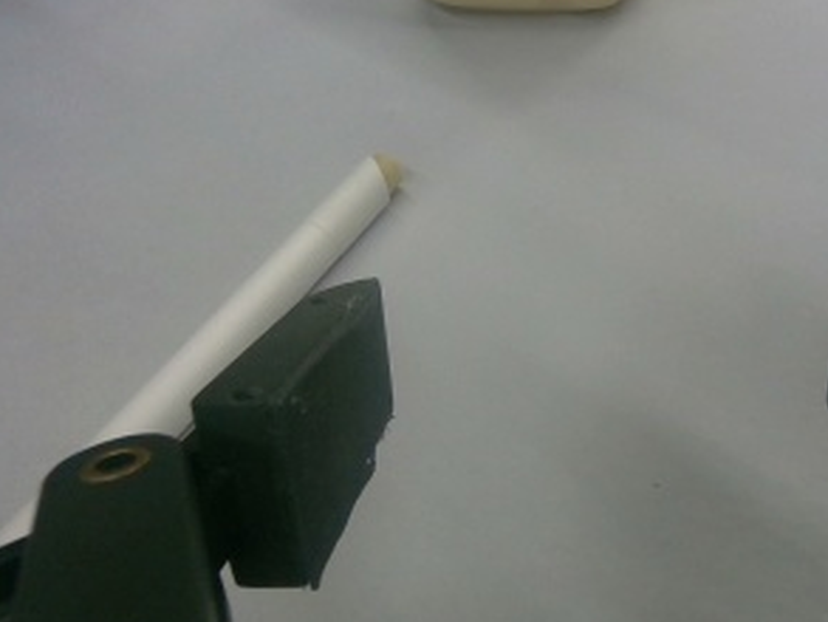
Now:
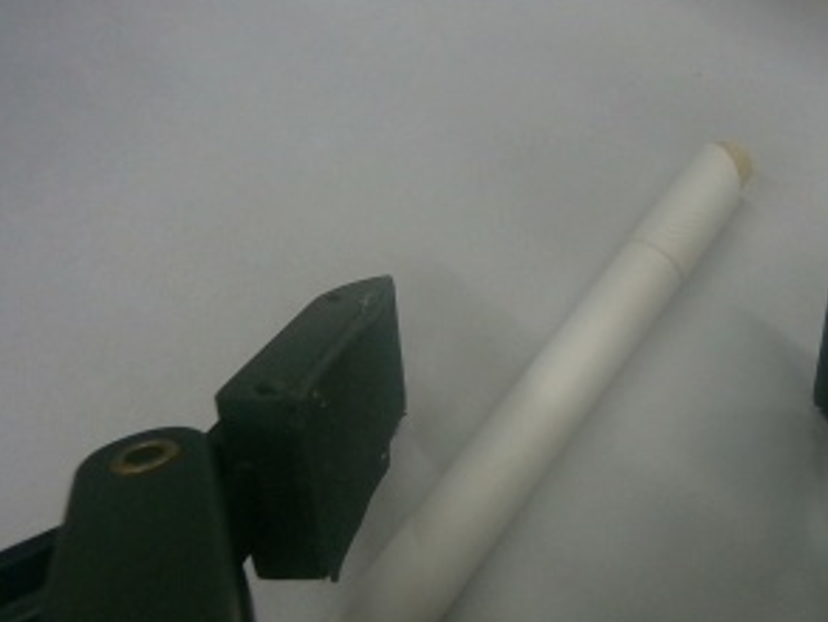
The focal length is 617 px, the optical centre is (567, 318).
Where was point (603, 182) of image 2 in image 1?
[310, 187]
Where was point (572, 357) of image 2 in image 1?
[248, 294]
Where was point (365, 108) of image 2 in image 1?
[145, 148]
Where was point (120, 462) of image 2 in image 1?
on the gripper
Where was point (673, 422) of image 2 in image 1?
hidden
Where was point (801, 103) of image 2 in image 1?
[460, 123]
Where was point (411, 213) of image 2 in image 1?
[169, 218]
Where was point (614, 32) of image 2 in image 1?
[336, 84]
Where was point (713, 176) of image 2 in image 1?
[364, 174]
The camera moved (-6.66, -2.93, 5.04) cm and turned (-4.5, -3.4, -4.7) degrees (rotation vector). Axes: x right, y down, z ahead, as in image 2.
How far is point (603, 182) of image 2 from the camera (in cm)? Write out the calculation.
Same point in image 1: (310, 187)
Lens distortion: small
With the camera's turn undone = (310, 187) rotated by (4.5, 3.4, 4.7) degrees = (360, 120)
Disparity in x = 360 - 603 = -243 px
Pixels from centre = 360 - 567 = -207 px
Depth = (focal length * move right - pixels from centre * move ahead) / disparity = (617 * (-6.66) - (-207) * 5.04) / (-243) = (-4109.22 - (-1043.28)) / (-243) = -3065.94 / (-243) = 12.6 cm
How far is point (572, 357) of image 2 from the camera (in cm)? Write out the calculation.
Same point in image 1: (248, 294)
Lens distortion: small
With the camera's turn undone = (248, 294) rotated by (4.5, 3.4, 4.7) degrees = (296, 222)
Disparity in x = 296 - 572 = -276 px
Pixels from centre = 296 - 567 = -271 px
Depth = (focal length * move right - pixels from centre * move ahead) / disparity = (617 * (-6.66) - (-271) * 5.04) / (-276) = (-4109.22 - (-1365.84)) / (-276) = -2743.38 / (-276) = 9.9 cm
